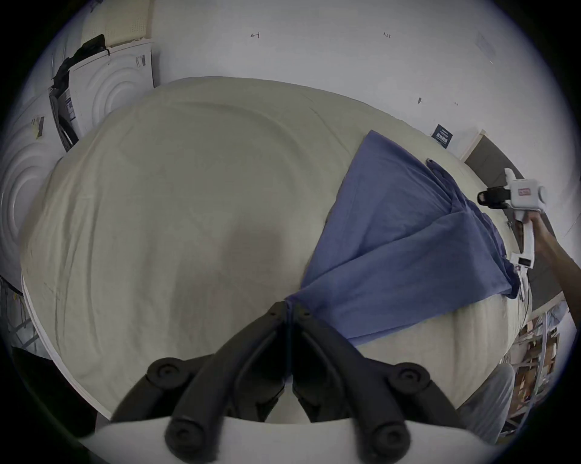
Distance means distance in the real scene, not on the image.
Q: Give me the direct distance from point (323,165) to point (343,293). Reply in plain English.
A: roughly 16.4 centimeters
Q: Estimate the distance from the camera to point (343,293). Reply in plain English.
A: I'd say 14.1 centimeters.
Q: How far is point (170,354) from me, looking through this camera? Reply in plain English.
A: Somewhere near 8.8 centimeters.
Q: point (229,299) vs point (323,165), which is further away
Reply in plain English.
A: Point (323,165), I'd say.
